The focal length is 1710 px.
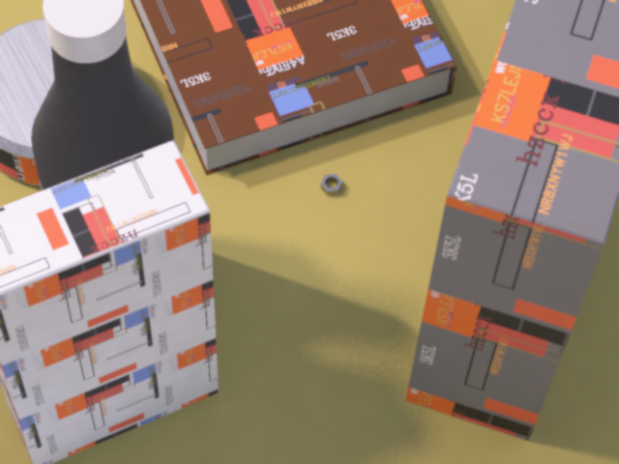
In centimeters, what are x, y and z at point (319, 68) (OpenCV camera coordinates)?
(0.5, -8.4, 87.7)

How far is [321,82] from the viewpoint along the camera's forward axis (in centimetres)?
87.3

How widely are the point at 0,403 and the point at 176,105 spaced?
185mm

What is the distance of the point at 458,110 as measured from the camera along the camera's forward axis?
899mm

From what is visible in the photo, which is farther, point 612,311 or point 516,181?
point 612,311

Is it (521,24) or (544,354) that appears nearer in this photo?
(521,24)

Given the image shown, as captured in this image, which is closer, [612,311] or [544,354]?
[544,354]

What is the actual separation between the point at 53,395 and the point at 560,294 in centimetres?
22.2

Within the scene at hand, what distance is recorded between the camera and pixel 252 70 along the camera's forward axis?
0.875 metres

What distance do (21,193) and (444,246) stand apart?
0.905 feet

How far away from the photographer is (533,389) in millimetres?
762

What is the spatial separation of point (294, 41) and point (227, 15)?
0.124ft

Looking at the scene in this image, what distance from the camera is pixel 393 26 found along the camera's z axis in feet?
2.921

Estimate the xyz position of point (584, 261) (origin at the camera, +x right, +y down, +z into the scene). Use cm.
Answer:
(10.5, 1.1, 65.2)

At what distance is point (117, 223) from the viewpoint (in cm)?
65.6

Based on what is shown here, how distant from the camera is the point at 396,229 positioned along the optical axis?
2.835 feet

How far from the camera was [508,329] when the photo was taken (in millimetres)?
720
